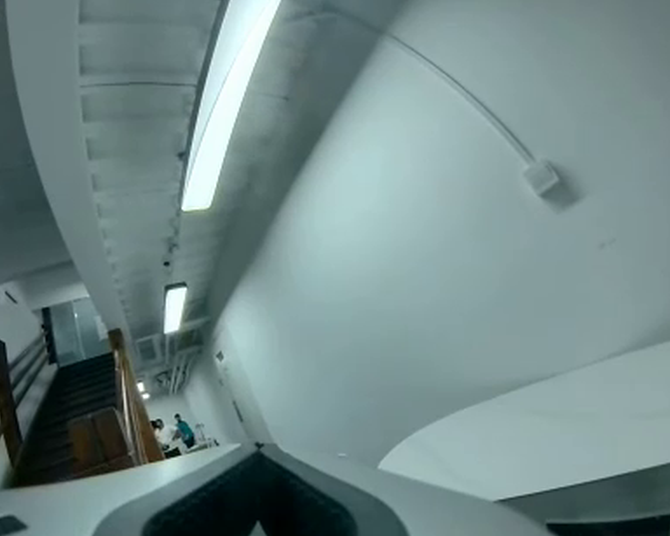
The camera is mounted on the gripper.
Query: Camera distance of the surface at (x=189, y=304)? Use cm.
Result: 301 centimeters
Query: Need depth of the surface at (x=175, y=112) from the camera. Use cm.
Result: 117 centimeters
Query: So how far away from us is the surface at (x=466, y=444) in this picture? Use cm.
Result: 69 centimeters
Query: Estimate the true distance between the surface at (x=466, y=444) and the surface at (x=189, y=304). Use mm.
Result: 3258 millimeters
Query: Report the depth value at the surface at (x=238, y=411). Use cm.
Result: 301 centimeters
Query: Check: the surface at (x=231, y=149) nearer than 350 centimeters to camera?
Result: yes
